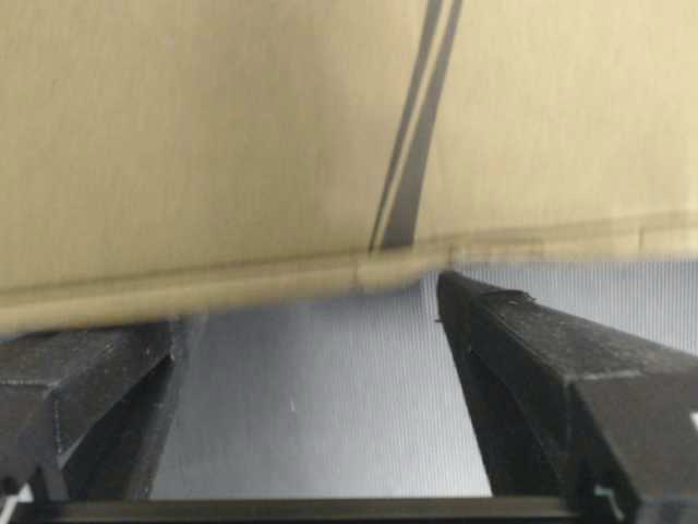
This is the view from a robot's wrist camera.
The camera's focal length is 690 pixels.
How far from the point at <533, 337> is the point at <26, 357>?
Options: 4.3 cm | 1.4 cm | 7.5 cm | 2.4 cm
7.5 cm
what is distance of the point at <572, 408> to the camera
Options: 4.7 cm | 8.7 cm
8.7 cm
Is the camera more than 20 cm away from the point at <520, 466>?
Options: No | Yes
No
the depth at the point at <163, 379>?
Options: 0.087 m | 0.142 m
0.142 m
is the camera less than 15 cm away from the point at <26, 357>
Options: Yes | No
Yes
